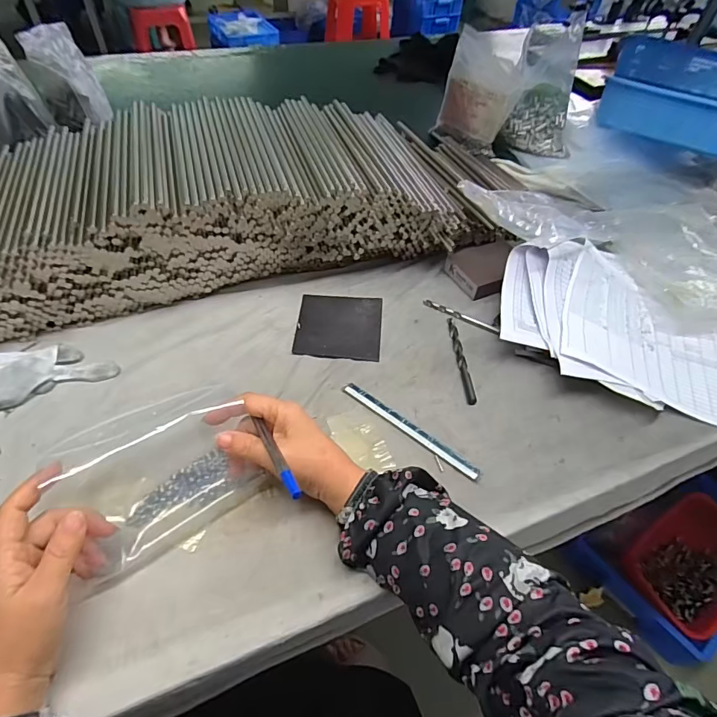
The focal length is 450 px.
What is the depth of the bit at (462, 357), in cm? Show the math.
Endpoints: (450, 317), (473, 405)
Real size: about 10.3 cm
Size in pixels = sqrt((473 - 450)^2 + (405 - 317)^2) = 91 px
Distance = focal length * real size / size in pixels = 450 * 10.3 / 91 = 50.9 cm
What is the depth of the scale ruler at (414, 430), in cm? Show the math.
Endpoints: (345, 385), (479, 477)
Real size: about 16.2 cm
Size in pixels = sqrt((479 - 345)^2 + (477 - 385)^2) = 163 px
Distance = focal length * real size / size in pixels = 450 * 16.2 / 163 = 44.7 cm
